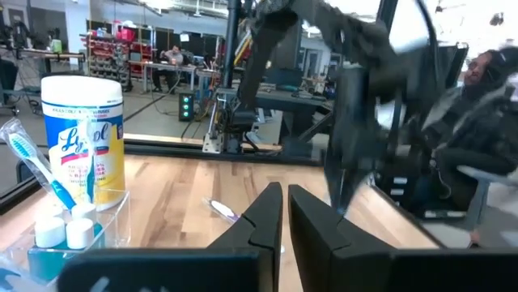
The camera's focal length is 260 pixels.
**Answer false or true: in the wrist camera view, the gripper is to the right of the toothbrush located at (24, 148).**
true

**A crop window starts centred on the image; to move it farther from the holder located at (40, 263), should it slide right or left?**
right

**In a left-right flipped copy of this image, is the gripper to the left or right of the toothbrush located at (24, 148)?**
left

